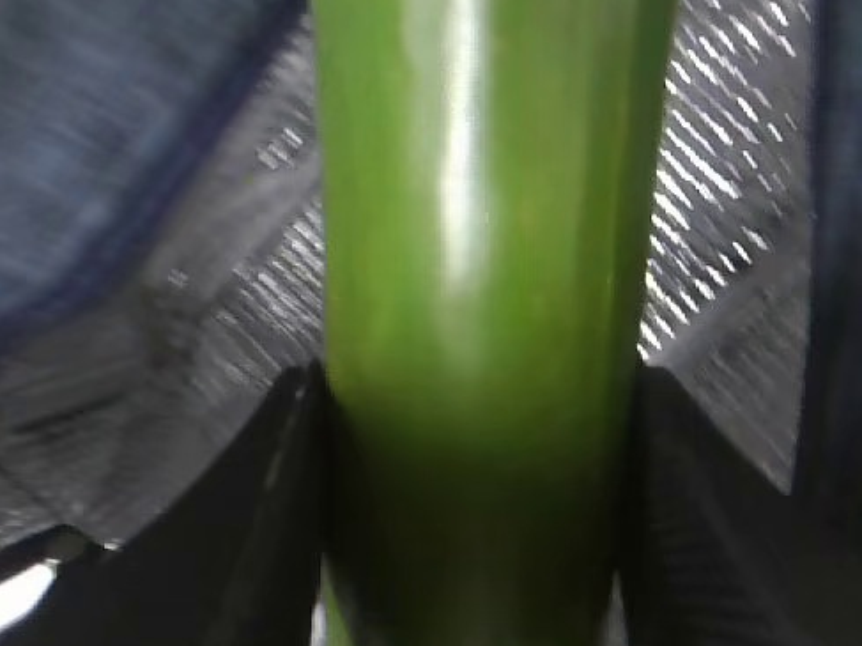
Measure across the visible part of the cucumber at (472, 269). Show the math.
Actual size ≈ 3.4 cm
Opposite edges: (328, 269), (645, 269)
Apparent size = 645 - 328 = 317 px
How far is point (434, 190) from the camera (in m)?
0.083
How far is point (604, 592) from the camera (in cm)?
10.4
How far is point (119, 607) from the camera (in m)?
0.066
